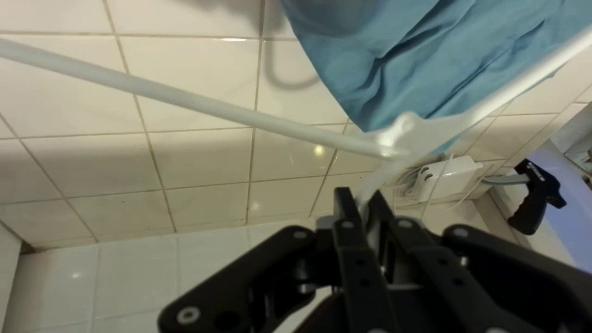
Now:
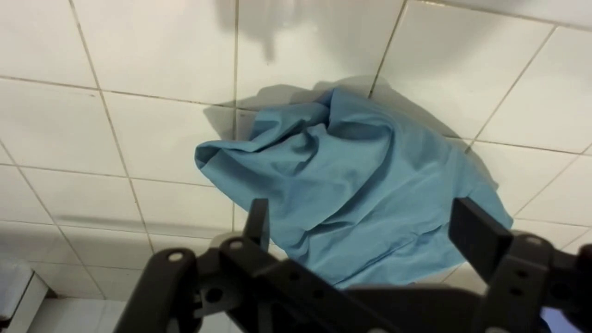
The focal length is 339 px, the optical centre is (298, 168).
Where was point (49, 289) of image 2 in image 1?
[23, 242]
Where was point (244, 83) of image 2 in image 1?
out of view
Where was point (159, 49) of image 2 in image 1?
out of view
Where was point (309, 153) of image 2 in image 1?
out of view
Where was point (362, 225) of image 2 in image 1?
[455, 32]
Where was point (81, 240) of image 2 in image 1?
[57, 159]
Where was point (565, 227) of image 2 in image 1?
out of view
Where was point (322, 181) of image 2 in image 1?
out of view
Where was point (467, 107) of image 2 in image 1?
out of view
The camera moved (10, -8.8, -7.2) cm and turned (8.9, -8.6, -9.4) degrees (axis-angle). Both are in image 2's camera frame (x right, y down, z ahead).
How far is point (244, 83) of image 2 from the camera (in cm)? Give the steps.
Match in image 1: out of view, so can't triangulate
Estimated depth ≈ 27.8 cm
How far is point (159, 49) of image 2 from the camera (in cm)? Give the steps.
Match in image 1: out of view, so can't triangulate
Estimated depth ≈ 25.7 cm
